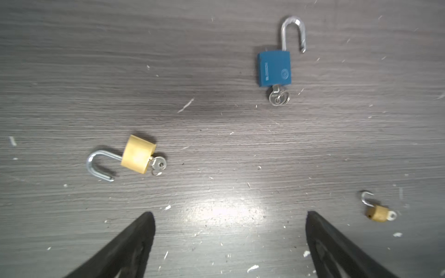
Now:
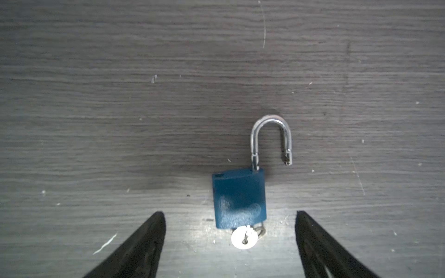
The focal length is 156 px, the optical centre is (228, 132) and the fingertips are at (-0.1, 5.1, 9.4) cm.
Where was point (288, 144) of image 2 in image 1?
[303, 37]
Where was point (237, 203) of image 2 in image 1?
[274, 68]
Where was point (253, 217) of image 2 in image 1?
[284, 78]
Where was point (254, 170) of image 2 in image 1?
[283, 49]
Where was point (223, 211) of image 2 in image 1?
[266, 72]
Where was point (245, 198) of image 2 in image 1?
[279, 65]
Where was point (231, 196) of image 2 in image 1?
[271, 63]
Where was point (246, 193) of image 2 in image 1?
[280, 61]
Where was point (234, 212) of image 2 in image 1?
[273, 73]
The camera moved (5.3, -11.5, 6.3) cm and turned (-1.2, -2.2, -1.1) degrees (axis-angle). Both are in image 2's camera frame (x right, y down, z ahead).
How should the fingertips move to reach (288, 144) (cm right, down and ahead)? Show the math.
Match in image 1: (303, 37)
Lens distortion: small, but non-square pixels can throw off triangulation
Estimated depth ≈ 11.8 cm
Right of the camera = (x - centre x) × depth / focal length = (288 - 228) × 11.8 / 156 = 4.5 cm
Down from the camera = (y - centre y) × depth / focal length = (144 - 132) × 11.8 / 156 = 0.9 cm
From the fingertips = (right, down, depth) - fingertips = (4.5, 0.9, 11.8) - (-0.1, 5.1, 9.4) = (4.6, -4.2, 2.4) cm
Would the fingertips close on that exact spot? no
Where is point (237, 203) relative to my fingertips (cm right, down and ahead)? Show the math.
Match in image 1: (274, 68)
Lens distortion: small, but non-square pixels can throw off triangulation
Estimated depth ≈ 10.7 cm
Right of the camera ≈ 0.6 cm
Down from the camera ≈ 4.5 cm
From the fingertips = (right, down, depth) - fingertips = (0.6, 4.5, 10.7) - (-0.1, 5.1, 9.4) = (0.7, -0.6, 1.3) cm
Would the fingertips close on that exact spot? maybe
